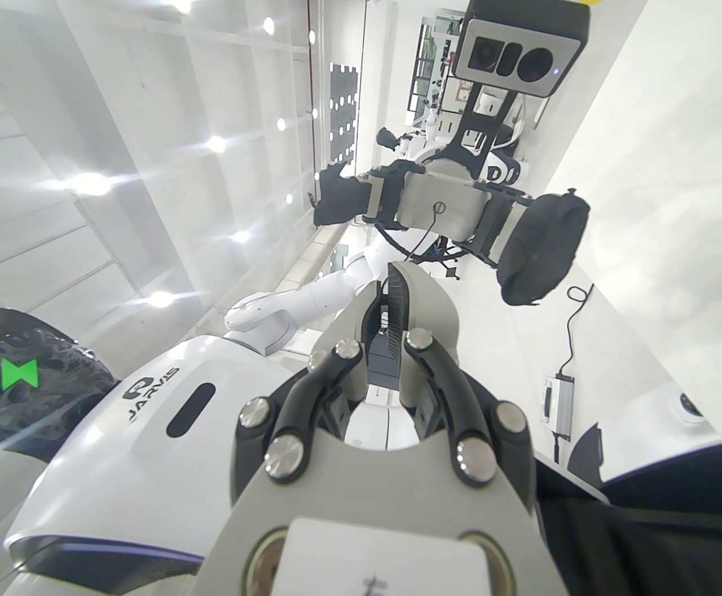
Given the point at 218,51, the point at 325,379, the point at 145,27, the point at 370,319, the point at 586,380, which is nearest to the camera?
the point at 325,379

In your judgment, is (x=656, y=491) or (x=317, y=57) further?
(x=317, y=57)

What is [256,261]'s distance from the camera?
20.052 feet

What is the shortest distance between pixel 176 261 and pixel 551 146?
564.6 cm

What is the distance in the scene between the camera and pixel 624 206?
0.356 metres

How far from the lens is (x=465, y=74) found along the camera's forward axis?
0.172m

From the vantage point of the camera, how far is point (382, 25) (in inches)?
223.73

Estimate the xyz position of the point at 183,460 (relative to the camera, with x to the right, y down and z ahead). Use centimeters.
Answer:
(-23.8, 21.7, 30.1)

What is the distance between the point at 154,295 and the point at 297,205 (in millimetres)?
3945

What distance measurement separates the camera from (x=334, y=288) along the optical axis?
0.551m

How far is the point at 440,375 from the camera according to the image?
0.253 ft

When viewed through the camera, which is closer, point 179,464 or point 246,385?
point 179,464

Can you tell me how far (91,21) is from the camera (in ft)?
9.760

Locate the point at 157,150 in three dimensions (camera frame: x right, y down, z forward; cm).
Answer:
(-346.7, -197.2, 386.4)

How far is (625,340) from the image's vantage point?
1000mm

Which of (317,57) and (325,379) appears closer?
(325,379)

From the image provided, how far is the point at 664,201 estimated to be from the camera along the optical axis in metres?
0.302

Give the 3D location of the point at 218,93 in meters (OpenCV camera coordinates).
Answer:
(-2.904, -3.268, 4.447)

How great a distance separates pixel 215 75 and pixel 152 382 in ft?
19.633

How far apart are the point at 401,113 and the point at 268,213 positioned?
4.276 m

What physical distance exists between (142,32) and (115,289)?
369.5 cm

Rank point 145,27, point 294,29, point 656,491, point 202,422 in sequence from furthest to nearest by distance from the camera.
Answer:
point 294,29 > point 145,27 > point 656,491 > point 202,422

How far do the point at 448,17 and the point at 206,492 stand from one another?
7626 millimetres
